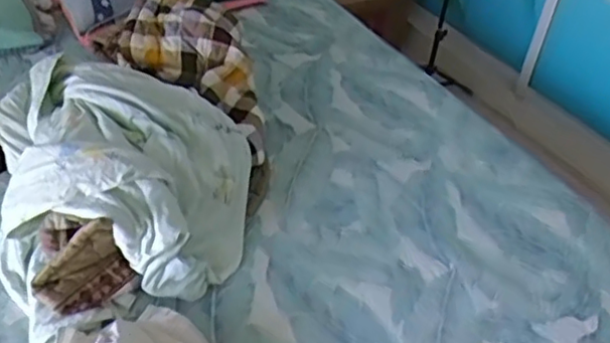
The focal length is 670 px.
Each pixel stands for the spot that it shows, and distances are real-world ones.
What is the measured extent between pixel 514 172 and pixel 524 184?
4.2 cm

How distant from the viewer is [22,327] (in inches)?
49.05

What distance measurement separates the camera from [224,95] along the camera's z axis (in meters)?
1.655

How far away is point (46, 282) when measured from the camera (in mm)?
1242

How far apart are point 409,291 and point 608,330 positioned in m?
0.406

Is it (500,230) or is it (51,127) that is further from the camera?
(500,230)

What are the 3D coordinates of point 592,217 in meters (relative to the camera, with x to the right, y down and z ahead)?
(0.731, 0.118, 1.697)

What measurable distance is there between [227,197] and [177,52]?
17.62 inches

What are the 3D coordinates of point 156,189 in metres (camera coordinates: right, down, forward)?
(-0.289, 0.035, 1.295)

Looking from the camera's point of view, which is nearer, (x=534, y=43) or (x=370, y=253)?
(x=370, y=253)

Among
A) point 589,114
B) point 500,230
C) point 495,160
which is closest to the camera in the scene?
point 500,230

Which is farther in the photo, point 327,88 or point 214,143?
point 327,88

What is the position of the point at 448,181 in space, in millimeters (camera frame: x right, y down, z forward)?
(368, 26, 1710)

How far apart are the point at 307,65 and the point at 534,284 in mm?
914

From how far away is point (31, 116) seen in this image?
4.938 ft

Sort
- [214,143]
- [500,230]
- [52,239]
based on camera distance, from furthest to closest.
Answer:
1. [500,230]
2. [214,143]
3. [52,239]

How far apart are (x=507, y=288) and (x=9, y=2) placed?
1591mm

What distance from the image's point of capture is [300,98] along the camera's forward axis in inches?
74.64

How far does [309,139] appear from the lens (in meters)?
1.731

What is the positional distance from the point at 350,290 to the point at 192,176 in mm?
416

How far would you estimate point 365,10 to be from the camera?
283.9cm

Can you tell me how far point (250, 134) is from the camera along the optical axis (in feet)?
5.119

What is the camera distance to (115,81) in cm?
146.5
